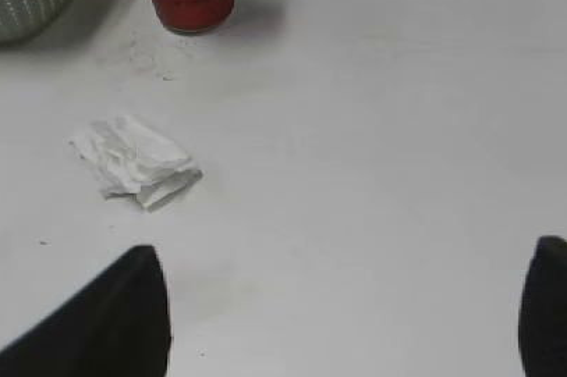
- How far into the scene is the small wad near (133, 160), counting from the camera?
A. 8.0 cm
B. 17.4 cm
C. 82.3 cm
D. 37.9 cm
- D
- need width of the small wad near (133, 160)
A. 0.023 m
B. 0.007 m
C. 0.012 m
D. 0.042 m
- D
